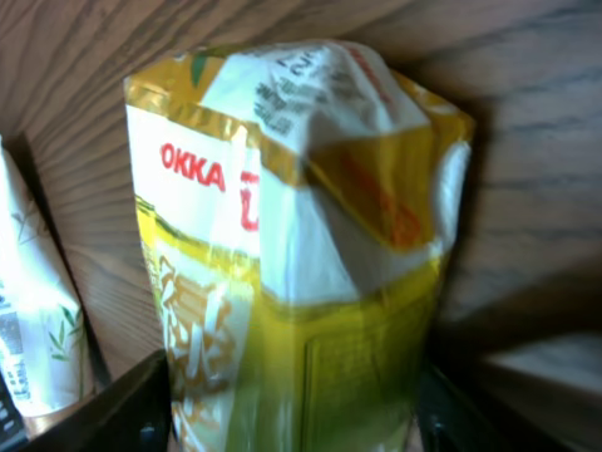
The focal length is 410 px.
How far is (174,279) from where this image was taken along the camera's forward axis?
0.077m

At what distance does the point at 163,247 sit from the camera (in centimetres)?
7.7

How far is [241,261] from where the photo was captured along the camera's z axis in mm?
64

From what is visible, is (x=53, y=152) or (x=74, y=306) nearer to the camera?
(x=53, y=152)

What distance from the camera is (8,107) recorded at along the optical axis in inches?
9.95

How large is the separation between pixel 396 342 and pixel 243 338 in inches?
1.07

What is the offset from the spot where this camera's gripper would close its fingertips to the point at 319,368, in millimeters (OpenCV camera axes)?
(4, -11, -29)

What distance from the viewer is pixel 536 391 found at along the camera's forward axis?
0.083 m

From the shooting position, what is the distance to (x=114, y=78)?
6.07 inches

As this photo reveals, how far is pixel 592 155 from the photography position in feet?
0.210

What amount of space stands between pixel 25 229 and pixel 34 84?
0.095m

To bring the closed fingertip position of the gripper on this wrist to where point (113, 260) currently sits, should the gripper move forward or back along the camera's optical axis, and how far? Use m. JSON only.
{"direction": "forward", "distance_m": 0.121}

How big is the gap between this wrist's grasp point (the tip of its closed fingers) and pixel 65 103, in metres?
0.175

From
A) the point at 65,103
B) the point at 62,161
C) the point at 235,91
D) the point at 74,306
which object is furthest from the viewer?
the point at 74,306

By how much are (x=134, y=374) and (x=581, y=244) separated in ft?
0.279

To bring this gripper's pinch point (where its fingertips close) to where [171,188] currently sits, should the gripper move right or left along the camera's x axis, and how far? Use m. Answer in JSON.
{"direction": "left", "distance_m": 0.021}

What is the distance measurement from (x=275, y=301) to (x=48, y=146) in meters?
0.224

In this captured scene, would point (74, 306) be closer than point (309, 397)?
No

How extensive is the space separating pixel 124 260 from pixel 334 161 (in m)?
0.178

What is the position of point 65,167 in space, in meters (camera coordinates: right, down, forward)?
(-0.129, -0.032, 0.220)

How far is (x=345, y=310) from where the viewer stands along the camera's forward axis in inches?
2.49

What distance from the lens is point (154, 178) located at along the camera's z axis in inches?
2.89

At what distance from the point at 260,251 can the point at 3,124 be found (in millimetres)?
301

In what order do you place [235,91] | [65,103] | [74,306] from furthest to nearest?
[74,306], [65,103], [235,91]

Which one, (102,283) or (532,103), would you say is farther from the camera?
(102,283)

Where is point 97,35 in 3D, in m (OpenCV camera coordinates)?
(-0.077, -0.072, 0.152)

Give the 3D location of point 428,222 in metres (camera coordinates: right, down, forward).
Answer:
(0.022, -0.001, 0.069)
